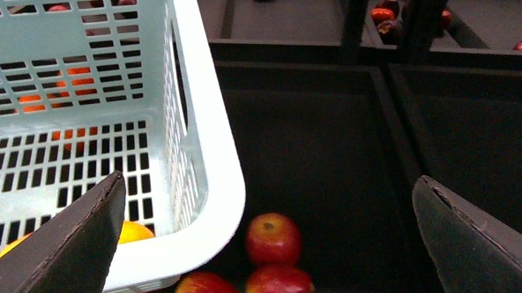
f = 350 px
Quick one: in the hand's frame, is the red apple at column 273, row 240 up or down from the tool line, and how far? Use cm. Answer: The TCP, moving up or down in gripper coordinates to center on the red apple at column 273, row 240, needs to go 29.6 cm down.
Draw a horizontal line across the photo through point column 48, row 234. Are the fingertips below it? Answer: No.
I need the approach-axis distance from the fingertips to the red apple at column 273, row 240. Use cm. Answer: In the pointing direction, the distance still to close between the jaws and the red apple at column 273, row 240 is 22.3 cm.
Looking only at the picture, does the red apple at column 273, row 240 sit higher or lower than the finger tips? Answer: The red apple at column 273, row 240 is lower in the picture.
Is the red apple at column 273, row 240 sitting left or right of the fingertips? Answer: Relative to my fingers, the red apple at column 273, row 240 is on my right.
